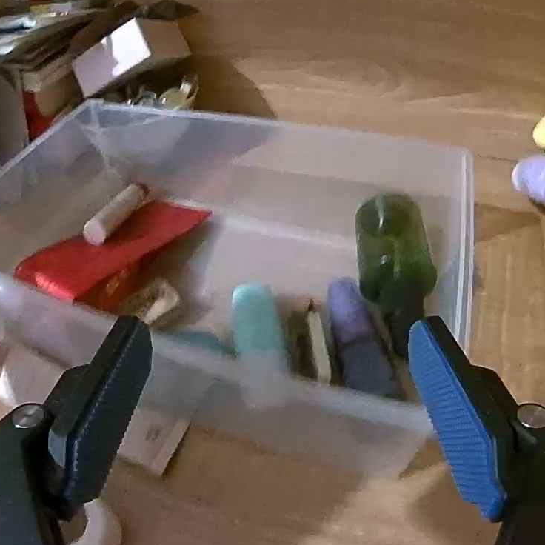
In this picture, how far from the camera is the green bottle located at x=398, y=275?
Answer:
0.219 metres.
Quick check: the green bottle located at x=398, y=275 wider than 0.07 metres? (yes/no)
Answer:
No.
